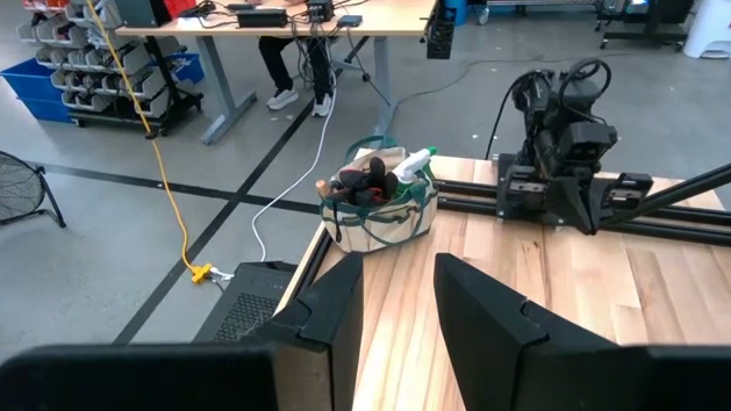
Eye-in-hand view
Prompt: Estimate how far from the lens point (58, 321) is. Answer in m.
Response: 1.7

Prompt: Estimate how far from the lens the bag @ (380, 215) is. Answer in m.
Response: 0.6

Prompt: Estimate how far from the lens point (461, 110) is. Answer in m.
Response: 2.7

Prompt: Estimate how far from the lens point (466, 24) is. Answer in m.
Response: 4.1

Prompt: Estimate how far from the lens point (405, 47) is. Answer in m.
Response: 3.7

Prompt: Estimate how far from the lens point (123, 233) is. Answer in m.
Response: 2.0

